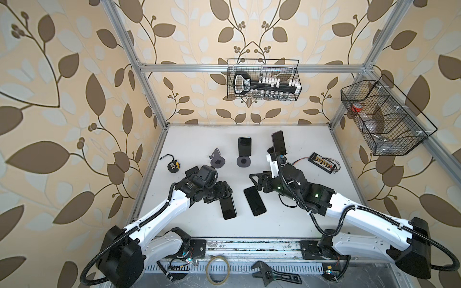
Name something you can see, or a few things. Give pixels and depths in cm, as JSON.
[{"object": "silver-edged black phone", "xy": [257, 207], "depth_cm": 85.6}, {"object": "black circuit board with wires", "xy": [321, 162], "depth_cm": 101.7}, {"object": "yellow black tape measure", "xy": [175, 165], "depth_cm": 98.9}]
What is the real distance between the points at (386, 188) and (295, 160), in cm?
42.7
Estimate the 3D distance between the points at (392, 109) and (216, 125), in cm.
94.5
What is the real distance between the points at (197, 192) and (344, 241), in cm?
52.3
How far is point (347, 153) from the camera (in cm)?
112.7
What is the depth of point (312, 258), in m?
0.726
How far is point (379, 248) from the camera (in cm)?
49.5
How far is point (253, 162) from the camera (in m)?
1.042
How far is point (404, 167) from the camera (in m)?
0.733
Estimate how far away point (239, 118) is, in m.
1.230
